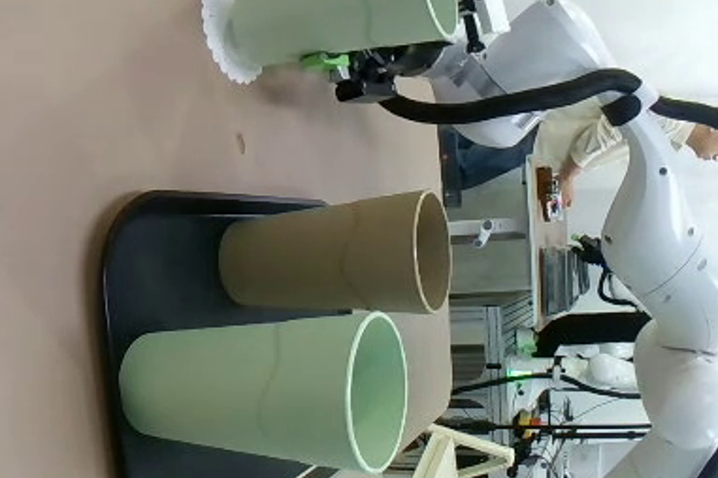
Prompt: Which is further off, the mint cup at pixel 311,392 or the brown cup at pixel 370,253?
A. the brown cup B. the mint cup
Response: A. the brown cup

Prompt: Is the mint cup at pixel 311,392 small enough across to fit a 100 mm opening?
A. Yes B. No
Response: A. Yes

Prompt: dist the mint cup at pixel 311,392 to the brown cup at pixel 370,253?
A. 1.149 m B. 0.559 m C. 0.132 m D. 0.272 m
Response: C. 0.132 m

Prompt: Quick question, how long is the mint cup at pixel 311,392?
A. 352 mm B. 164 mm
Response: B. 164 mm

